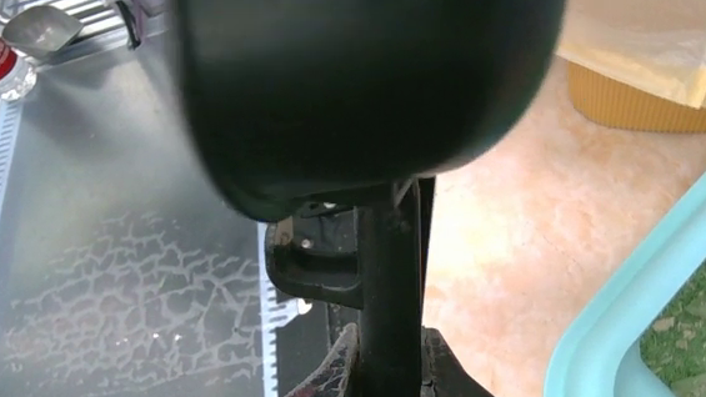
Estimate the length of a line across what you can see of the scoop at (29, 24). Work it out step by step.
True size ~ 6.9 cm
Edges: (18, 48), (40, 5)
Apparent size = sqrt((40 - 18)**2 + (48 - 5)**2) = 48 px
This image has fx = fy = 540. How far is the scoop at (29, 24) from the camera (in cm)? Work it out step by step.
Distance = focal length * true size / apparent size = 540 * 6.9 / 48 = 77.6 cm
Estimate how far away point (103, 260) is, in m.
0.58
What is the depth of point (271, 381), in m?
0.48
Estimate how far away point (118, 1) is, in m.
0.71
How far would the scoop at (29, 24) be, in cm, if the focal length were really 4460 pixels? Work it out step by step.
Distance = focal length * true size / apparent size = 4460 * 6.9 / 48 = 641.1 cm
